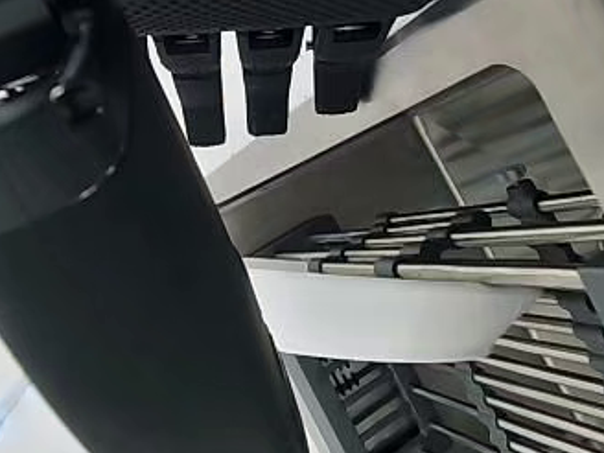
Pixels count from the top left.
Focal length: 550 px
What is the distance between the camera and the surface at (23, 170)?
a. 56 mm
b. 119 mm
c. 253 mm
a.
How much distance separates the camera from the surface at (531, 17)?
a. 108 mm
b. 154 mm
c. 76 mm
a.
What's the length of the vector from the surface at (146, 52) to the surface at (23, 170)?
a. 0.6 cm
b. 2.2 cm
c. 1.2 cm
b.
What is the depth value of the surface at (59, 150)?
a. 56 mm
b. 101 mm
a.
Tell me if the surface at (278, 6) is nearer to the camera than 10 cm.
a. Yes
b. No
a.
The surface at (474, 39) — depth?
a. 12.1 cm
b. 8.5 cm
a.
